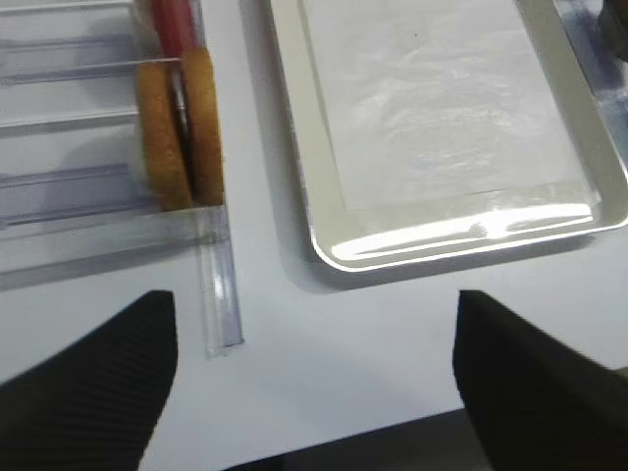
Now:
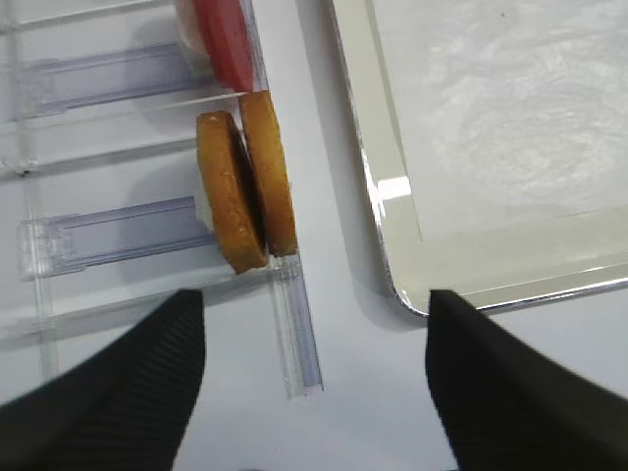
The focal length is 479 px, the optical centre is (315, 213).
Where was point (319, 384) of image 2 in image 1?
[240, 344]
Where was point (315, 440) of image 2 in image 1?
[233, 401]
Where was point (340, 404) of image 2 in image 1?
[261, 365]
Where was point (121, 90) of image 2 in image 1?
[68, 70]
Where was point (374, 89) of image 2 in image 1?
[303, 83]
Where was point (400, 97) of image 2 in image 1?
[327, 91]
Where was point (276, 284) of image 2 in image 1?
[203, 247]
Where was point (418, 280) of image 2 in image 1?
[342, 241]
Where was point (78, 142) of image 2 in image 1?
[20, 112]
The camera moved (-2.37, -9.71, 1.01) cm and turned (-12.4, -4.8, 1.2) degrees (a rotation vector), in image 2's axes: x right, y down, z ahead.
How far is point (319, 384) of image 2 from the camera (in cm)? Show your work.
In image 1: (240, 344)
Lens distortion: small
With the camera's turn undone = (240, 344) rotated by (12.4, 4.8, -1.2) degrees = (284, 238)
Parallax in y = 238 − 384 = -146 px
Pixels from centre = 238 − 213 = 25 px
Depth = (focal length × move down − pixels from centre × move ahead) ÷ parallax = (479 × (-9.71) − 25 × 1.01) ÷ (-146) = (-4651.09 − 25.25) ÷ (-146) = -4676.34 ÷ (-146) = 32.0 cm
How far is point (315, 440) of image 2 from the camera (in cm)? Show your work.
In image 1: (233, 401)
Lens distortion: small
With the camera's turn undone = (233, 401) rotated by (12.4, 4.8, -1.2) degrees = (280, 289)
Parallax in y = 289 − 440 = -151 px
Pixels from centre = 289 − 213 = 76 px
Depth = (focal length × move down − pixels from centre × move ahead) ÷ parallax = (479 × (-9.71) − 76 × 1.01) ÷ (-151) = (-4651.09 − 76.76) ÷ (-151) = -4727.85 ÷ (-151) = 31.3 cm
